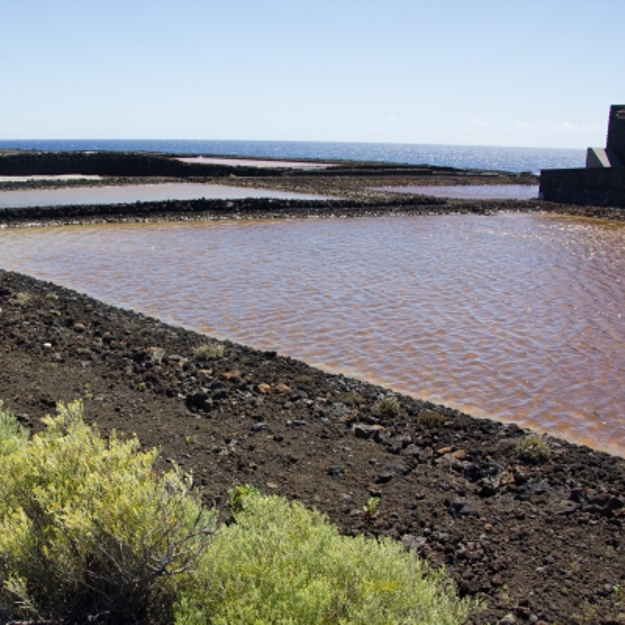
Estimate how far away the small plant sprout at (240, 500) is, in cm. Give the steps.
Opposite edges: (255, 487), (229, 516)
Real size ~ 26.0 cm
Size in the image = sqrt((255 - 229)**2 + (516 - 487)**2) = 39 px
Focal length ~ 740 px
Distance = focal length * real size / size in the image = 740 * 26.0 / 39 = 493.3 cm
